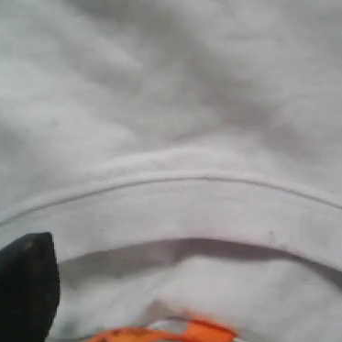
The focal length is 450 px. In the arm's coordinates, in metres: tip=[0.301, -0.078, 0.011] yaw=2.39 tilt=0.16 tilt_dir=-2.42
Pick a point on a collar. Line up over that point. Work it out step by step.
Collar: at (214, 207)
Spot straight below the gripper: (233, 237)
Gap right in the image: about -0.006 m
Gap up in the image: about 0.008 m
Image right, in the arm's axes = (cos(yaw), sin(yaw)) = (cos(2.39), sin(2.39)) = (-0.731, 0.683)
Image up, in the arm's axes = (-sin(yaw), cos(yaw)) = (-0.683, -0.731)
Move = gap right * image right + gap up * image up = -0.006 * (-0.731, 0.683) + 0.008 * (-0.683, -0.731) = (-0.001, -0.010) m
Goal = tip + move = (0.301, -0.078) + (-0.001, -0.010) = (0.300, -0.088) m
Distance to move = sqrt((-0.001)^2 + (-0.010)^2) = 0.010 m
Lined up before moving (within 0.02 m)? 0.010 < 0.02, so yes
